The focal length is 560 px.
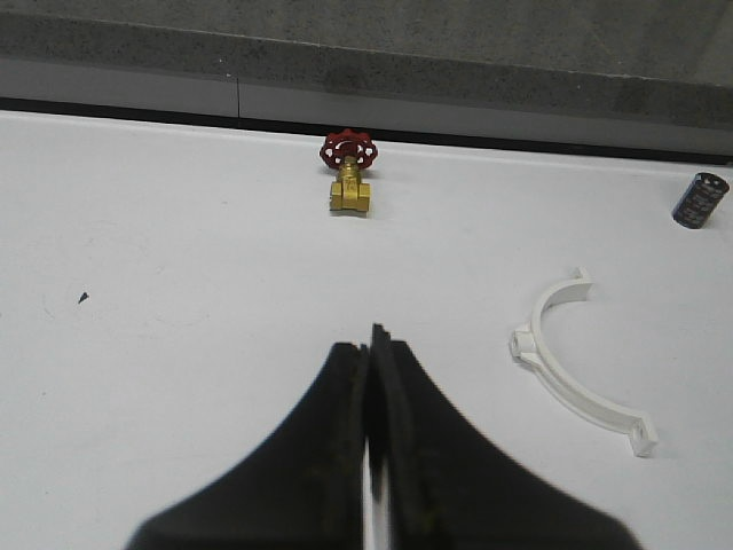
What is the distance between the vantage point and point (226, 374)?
36.1cm

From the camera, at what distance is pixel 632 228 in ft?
1.729

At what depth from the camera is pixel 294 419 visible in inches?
3.46

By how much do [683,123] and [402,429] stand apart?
23.96 inches

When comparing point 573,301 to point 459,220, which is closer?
point 573,301

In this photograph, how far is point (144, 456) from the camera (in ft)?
1.038

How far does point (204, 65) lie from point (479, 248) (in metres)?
0.301

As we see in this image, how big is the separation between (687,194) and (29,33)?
0.609 m

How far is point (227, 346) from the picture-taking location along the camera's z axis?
0.376m

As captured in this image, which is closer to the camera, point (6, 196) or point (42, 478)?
point (42, 478)

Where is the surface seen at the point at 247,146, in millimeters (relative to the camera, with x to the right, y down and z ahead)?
(-117, -101, 550)

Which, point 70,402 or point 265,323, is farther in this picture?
point 265,323

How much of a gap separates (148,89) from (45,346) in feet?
0.924

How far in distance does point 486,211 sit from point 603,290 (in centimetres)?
12.2

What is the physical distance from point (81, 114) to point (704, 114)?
62.0 centimetres

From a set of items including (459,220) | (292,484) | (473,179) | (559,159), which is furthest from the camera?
(559,159)

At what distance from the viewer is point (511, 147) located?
1.983ft

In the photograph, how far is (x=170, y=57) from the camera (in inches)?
20.21

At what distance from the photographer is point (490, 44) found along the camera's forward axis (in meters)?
0.553

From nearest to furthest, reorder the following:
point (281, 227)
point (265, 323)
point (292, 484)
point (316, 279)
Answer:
point (292, 484) < point (265, 323) < point (316, 279) < point (281, 227)

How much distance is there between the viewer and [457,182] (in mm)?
547

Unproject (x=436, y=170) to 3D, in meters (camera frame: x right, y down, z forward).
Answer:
(0.069, -0.079, 0.560)

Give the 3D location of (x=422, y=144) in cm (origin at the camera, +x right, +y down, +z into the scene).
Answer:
(5.7, -11.0, 58.9)
